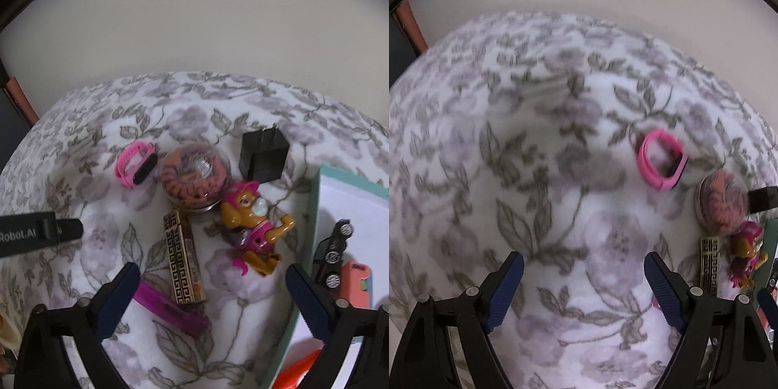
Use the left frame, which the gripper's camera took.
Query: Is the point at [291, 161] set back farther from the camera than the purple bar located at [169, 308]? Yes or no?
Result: Yes
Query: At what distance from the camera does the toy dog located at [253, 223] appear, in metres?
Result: 0.133 metres
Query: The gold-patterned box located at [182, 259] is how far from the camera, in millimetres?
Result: 137 millimetres
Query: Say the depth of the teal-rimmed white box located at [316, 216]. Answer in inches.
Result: 4.8 inches
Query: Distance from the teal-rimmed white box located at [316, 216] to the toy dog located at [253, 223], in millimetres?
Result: 53 millimetres
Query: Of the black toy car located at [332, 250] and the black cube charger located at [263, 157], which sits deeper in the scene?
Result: The black cube charger
